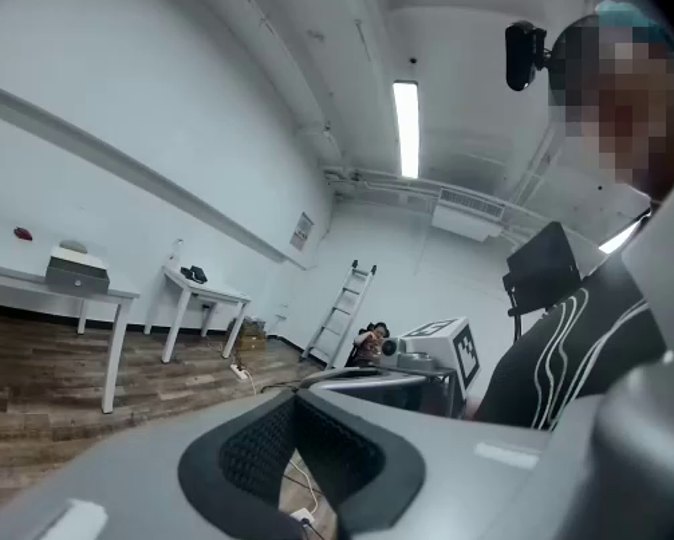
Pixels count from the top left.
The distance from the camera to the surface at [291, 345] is 3.35 m.
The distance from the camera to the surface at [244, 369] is 1.87 m.
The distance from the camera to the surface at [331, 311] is 3.26 m.
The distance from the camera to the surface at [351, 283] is 3.42 m.
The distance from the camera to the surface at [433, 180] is 2.73 m.
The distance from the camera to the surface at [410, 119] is 1.62 m.
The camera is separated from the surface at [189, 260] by 1.74 m.
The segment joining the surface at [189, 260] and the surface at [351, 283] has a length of 2.45 m.
